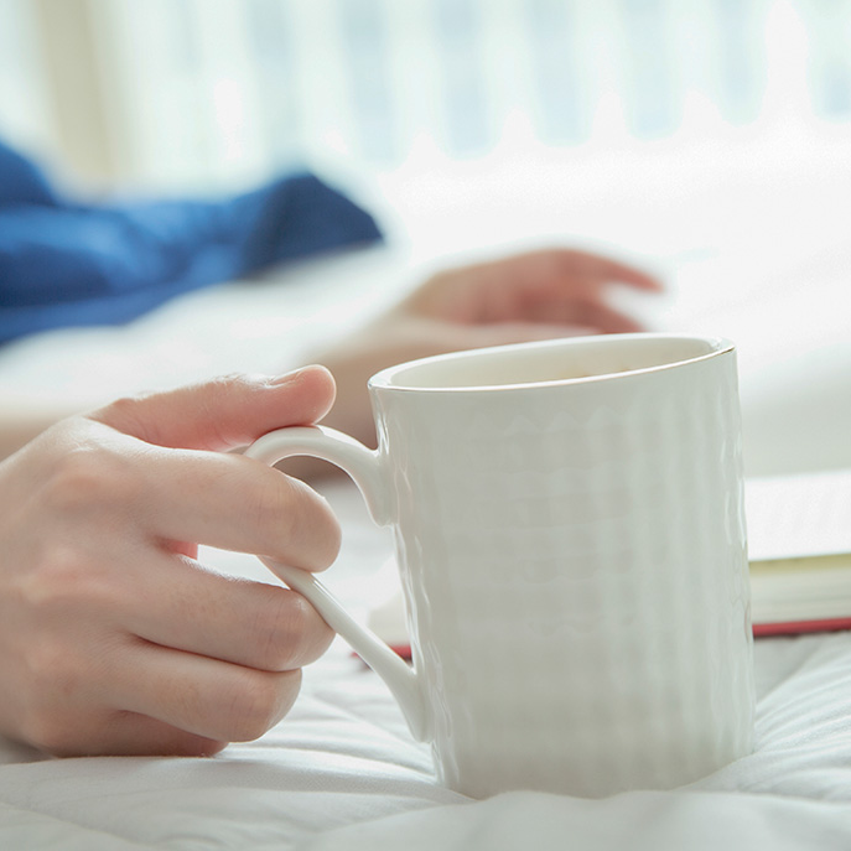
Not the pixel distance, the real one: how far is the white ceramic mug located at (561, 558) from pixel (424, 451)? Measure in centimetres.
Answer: 3.7 centimetres
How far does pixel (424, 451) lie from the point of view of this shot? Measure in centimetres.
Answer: 36.2 centimetres
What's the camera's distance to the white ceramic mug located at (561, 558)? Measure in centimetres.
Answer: 35.5 centimetres
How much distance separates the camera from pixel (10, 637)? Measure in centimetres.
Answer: 39.4 centimetres
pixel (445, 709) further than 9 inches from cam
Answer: Yes
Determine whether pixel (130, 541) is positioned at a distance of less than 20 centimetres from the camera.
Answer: No
